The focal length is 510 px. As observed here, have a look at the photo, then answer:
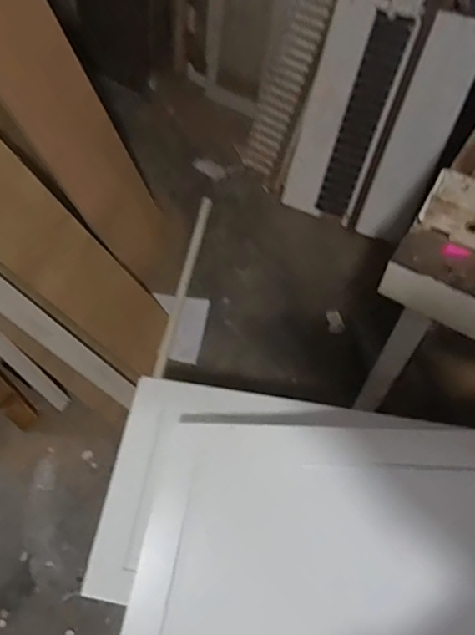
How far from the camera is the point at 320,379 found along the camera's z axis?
62.54 inches

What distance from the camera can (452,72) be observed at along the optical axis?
60.87 inches

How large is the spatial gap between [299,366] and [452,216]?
0.90m

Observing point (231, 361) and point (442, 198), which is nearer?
point (442, 198)

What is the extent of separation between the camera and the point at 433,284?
726 millimetres

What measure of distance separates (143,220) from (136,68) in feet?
3.09

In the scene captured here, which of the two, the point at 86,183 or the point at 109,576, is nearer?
the point at 109,576

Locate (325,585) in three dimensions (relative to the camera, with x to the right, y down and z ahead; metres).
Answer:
(0.107, 0.325, 0.599)

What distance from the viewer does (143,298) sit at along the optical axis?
1580 millimetres

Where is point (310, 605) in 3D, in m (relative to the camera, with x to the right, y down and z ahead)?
(0.087, 0.346, 0.590)

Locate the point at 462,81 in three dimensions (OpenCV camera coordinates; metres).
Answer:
(0.648, -0.679, 1.553)

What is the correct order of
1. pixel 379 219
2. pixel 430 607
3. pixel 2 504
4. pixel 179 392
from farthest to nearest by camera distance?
pixel 379 219 → pixel 2 504 → pixel 179 392 → pixel 430 607

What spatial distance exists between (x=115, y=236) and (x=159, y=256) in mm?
170

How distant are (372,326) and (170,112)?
4.593ft

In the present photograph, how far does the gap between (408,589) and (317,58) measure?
1.56 m

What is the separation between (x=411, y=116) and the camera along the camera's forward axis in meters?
1.65

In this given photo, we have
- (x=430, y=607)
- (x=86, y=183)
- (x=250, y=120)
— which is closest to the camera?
(x=430, y=607)

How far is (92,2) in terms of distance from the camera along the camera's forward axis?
211.2 cm

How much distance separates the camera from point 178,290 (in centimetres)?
171.7

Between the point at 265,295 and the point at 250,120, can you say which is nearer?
the point at 265,295

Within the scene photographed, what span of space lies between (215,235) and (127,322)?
43.5 cm

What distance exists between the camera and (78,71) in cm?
138.1

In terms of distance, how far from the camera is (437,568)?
1.912 feet
